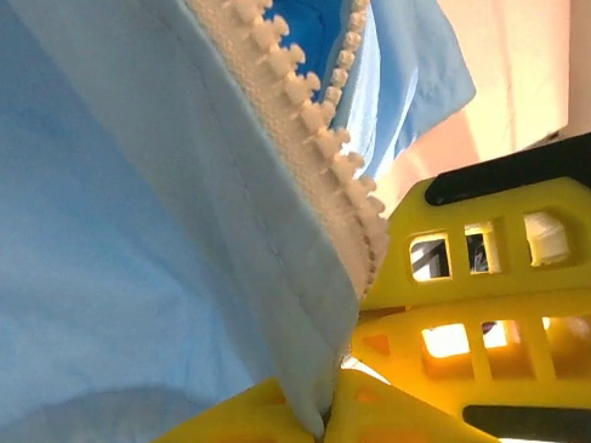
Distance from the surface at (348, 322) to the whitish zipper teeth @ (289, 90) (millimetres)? 38 mm
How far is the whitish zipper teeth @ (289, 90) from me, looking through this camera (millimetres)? 68 mm
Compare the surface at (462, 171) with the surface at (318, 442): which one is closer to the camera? the surface at (318, 442)
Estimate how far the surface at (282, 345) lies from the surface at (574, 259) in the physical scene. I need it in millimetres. 51 mm
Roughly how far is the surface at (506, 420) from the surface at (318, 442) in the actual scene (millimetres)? 40 mm
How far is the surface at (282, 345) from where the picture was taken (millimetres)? 76 mm
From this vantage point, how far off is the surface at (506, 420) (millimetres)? 85 mm
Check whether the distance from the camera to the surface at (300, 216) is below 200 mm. yep
